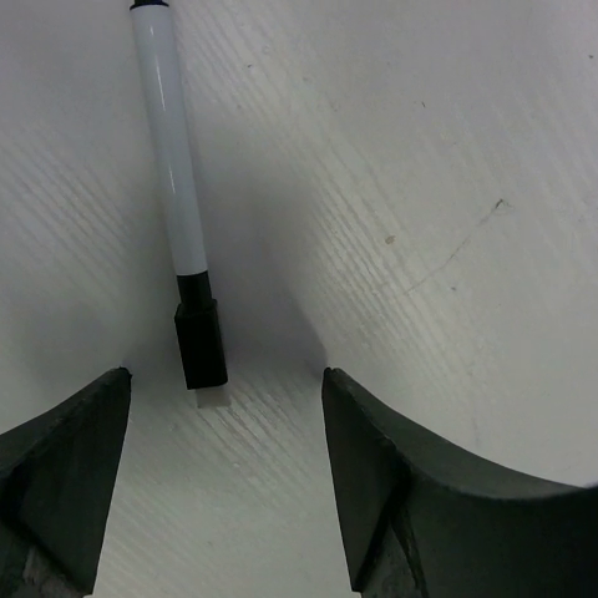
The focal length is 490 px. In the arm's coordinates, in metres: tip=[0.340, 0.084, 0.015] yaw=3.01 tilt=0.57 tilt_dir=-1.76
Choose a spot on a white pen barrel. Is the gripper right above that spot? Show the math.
White pen barrel: at (153, 25)
Where the gripper would land: (232, 375)
Offset right in the picture ≈ -0.019 m
Offset up in the picture ≈ 0.098 m
Picture right, in the arm's axes = (cos(yaw), sin(yaw)) = (cos(3.01), sin(3.01)) = (-0.991, 0.131)
Picture up, in the arm's axes = (-sin(yaw), cos(yaw)) = (-0.131, -0.991)
Move = offset right · picture right + offset up · picture up = -0.019 · (-0.991, 0.131) + 0.098 · (-0.131, -0.991) = (0.006, -0.100) m
Target = tip + move = (0.340, 0.084) + (0.006, -0.100) = (0.346, -0.016) m
Distance to move = √(0.006² + (-0.100)²) = 0.100 m
Lined up (within 0.02 m)? 0.100 ≥ 0.02, so no
